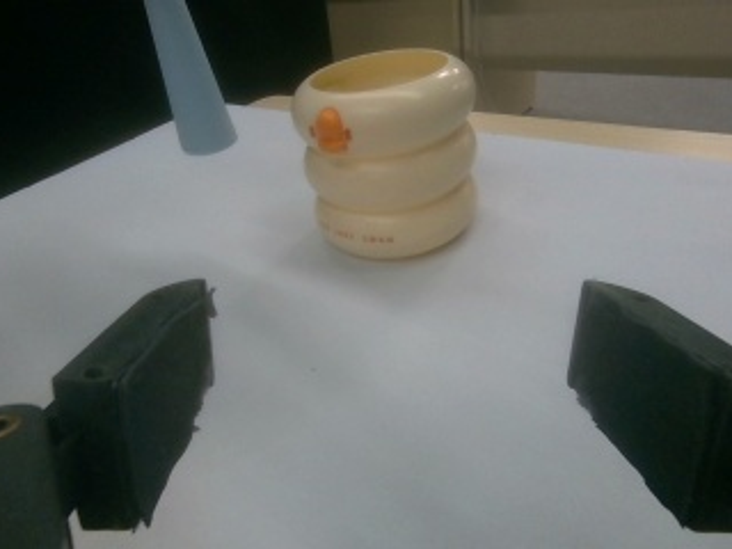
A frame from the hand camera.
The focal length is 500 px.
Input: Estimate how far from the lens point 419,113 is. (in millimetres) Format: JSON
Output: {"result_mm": 247}
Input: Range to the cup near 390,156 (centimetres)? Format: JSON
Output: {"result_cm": 25.8}
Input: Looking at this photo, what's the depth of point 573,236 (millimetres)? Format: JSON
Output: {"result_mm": 296}
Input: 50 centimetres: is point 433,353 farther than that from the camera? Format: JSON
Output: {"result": false}
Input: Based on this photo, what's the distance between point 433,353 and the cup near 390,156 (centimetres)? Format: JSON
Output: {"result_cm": 10.3}
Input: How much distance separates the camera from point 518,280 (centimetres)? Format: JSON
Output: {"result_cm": 27.1}
